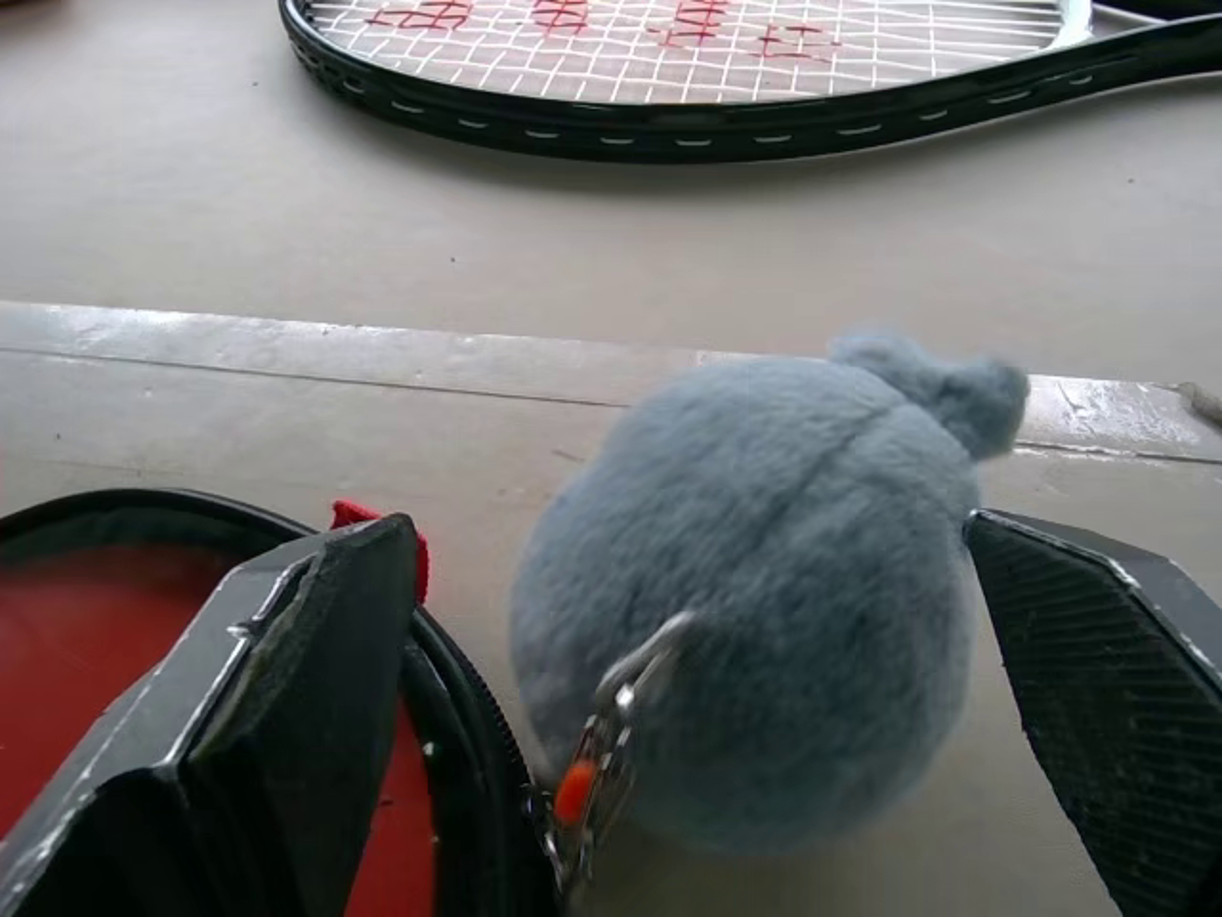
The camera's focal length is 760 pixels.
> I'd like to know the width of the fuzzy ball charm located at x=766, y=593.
approximately 2 inches
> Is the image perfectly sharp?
No, it looks somewhat soft, with slight blur on the plush and chain.
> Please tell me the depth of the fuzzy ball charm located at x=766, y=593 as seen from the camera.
approximately 3 inches
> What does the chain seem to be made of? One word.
Metal
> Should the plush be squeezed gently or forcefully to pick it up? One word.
Gently
